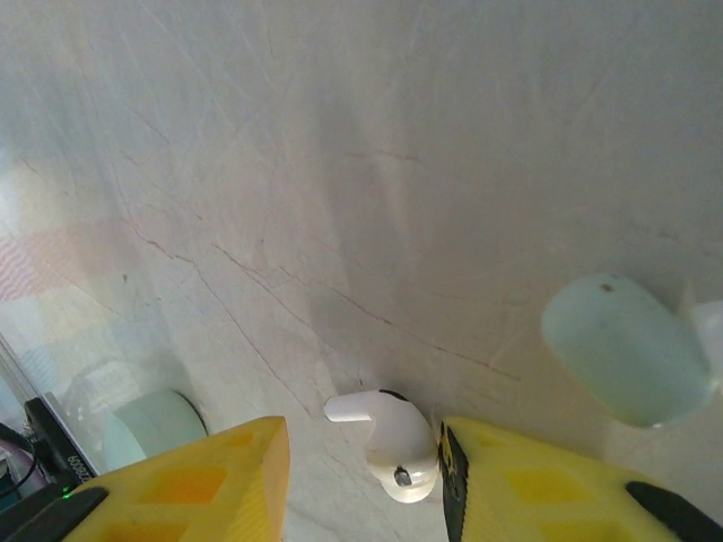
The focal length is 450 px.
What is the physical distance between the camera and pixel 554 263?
6.9 cm

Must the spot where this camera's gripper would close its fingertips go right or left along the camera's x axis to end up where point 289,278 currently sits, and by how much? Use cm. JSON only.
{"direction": "left", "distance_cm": 1.8}

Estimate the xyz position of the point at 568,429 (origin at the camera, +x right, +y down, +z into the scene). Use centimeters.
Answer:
(3.7, 2.7, 7.6)

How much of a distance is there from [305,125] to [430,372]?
58 millimetres

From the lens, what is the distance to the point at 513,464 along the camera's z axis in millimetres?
70

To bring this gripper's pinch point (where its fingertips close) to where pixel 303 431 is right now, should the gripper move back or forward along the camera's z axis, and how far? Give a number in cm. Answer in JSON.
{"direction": "forward", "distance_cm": 3.6}

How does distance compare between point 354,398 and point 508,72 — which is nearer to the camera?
point 508,72

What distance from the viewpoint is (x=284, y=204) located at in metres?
0.104

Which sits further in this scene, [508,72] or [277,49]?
[277,49]

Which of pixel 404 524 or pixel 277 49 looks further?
pixel 404 524

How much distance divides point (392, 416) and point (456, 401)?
1.4 cm

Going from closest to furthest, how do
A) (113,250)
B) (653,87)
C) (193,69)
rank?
(653,87)
(193,69)
(113,250)

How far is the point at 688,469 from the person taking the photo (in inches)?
2.59

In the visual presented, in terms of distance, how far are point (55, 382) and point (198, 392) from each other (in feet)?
0.685

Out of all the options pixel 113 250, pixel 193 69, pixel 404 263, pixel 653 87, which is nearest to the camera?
pixel 653 87

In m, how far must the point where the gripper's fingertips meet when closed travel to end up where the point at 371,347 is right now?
0.020

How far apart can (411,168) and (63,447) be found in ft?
1.221

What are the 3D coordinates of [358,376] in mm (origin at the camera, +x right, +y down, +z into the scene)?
(1, 25, 106)

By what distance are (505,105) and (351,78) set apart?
3.0 cm

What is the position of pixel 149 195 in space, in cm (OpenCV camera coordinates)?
(-6.7, -2.5, 14.4)

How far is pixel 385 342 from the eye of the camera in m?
0.097

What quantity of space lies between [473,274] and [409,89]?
0.111 feet

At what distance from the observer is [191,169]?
4.89 inches

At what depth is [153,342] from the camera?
17.8cm

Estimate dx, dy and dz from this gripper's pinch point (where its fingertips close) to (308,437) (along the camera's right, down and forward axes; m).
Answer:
(-0.015, 0.012, 0.035)

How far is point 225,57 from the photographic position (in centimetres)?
10.2

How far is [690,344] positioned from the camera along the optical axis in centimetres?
5.2
